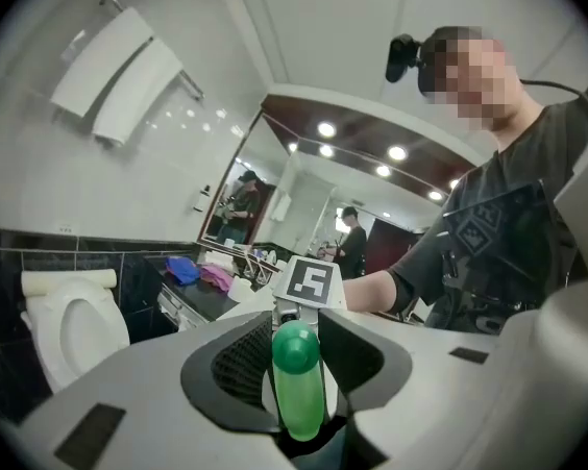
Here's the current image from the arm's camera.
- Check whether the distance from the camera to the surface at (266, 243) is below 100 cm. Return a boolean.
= false
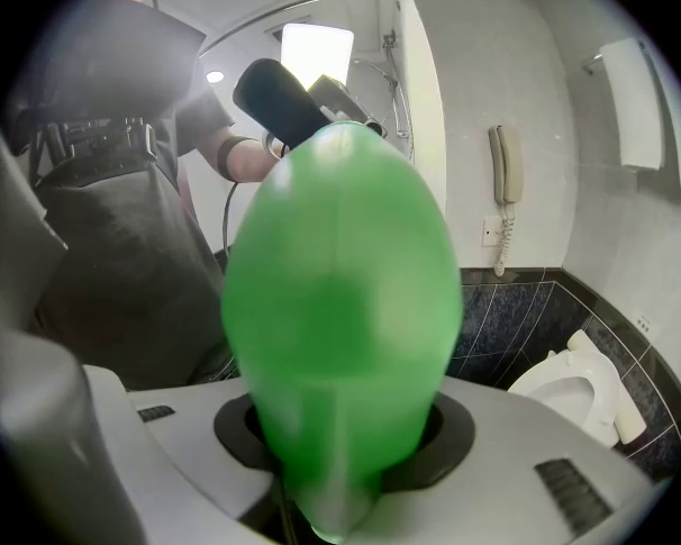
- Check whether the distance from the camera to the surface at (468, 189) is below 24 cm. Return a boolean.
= false
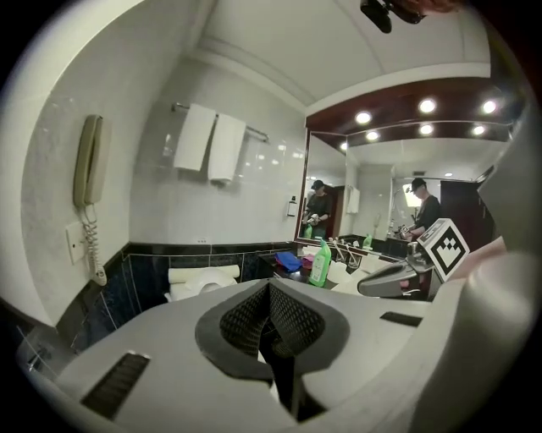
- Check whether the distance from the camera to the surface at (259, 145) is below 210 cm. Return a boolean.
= true
